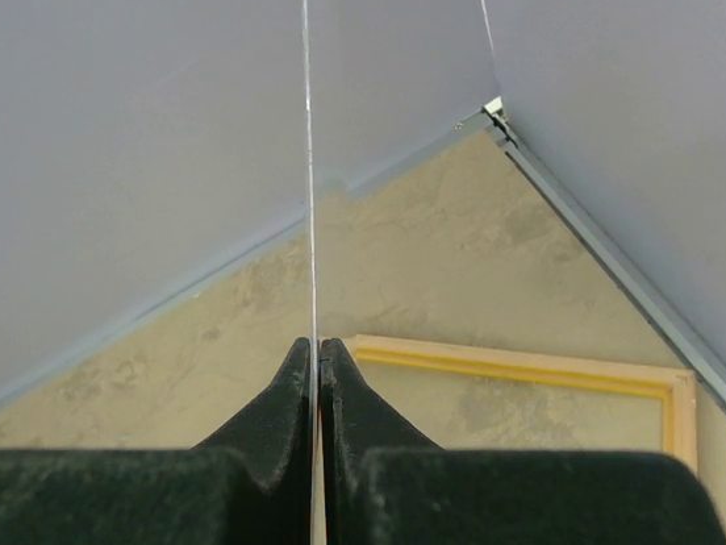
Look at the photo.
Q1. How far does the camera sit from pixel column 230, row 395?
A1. 623 millimeters

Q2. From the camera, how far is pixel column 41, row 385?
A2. 735 millimeters

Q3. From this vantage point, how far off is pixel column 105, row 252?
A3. 656 millimeters

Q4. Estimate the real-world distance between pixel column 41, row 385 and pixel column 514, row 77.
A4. 704 millimeters

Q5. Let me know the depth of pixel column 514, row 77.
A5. 627 millimeters

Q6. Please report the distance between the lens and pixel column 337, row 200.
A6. 714 millimeters

